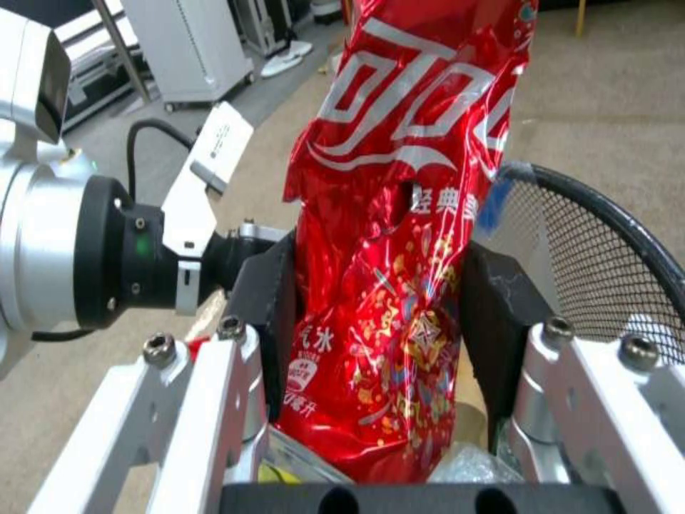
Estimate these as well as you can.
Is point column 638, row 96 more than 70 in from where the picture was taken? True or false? False
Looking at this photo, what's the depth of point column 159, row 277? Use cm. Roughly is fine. 21 cm
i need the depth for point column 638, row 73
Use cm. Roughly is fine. 105 cm
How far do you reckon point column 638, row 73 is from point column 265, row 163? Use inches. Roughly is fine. 51 in
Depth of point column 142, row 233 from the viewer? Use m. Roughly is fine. 0.21 m
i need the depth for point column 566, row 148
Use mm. 948 mm
